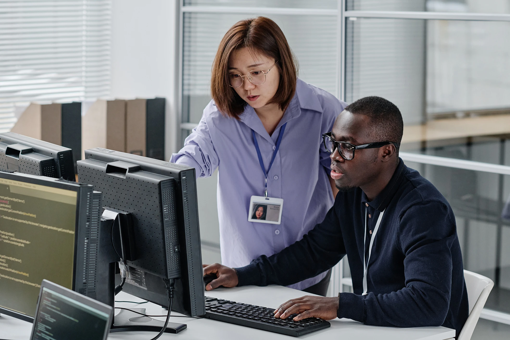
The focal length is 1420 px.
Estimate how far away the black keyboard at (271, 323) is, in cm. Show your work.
Opposite edges: (205, 301), (329, 327)
Actual size ≈ 33.6 cm
Size in pixels = √((329 - 205)² + (327 - 301)²) = 127 px
Distance from the camera = focal length × actual size / size in pixels = 1420 × 33.6 / 127 = 375.7 cm
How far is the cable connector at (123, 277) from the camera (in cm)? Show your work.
Opposite edges: (121, 259), (116, 294)
Actual size ≈ 9.6 cm
Size in pixels = √((121 - 116)² + (294 - 259)²) = 35 px
Distance from the camera = focal length × actual size / size in pixels = 1420 × 9.6 / 35 = 389.5 cm
